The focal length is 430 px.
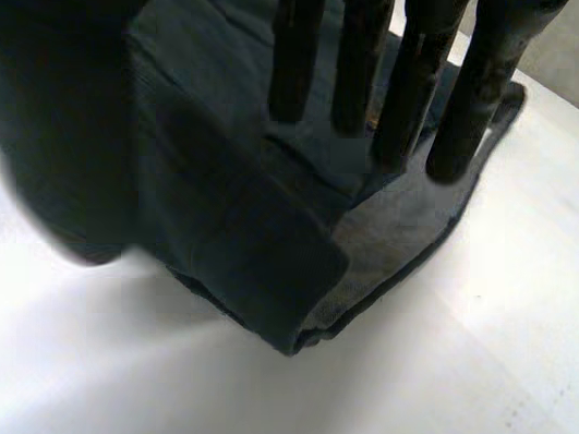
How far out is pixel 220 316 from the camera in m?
0.158

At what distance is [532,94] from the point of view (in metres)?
0.577

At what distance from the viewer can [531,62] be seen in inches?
24.76

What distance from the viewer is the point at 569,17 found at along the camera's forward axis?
0.583m

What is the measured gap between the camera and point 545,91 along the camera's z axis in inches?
23.94

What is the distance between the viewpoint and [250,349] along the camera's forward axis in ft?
0.497

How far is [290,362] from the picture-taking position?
0.499 feet

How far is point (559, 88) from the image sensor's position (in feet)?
1.995
